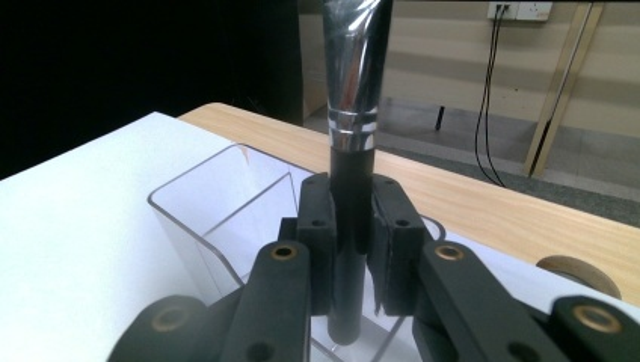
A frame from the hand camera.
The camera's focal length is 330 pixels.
Is the silver ferrule at pixel (355, 74) or is the spot at pixel (533, 156) the farther one from the camera?
The spot at pixel (533, 156) sits farther back.
dist the spot at pixel (533, 156) to the silver ferrule at pixel (355, 74)?
Close to 144.7 cm.
Say how far the spot at pixel (95, 305) is from the spot at pixel (518, 279).
The distance is about 29.0 cm.
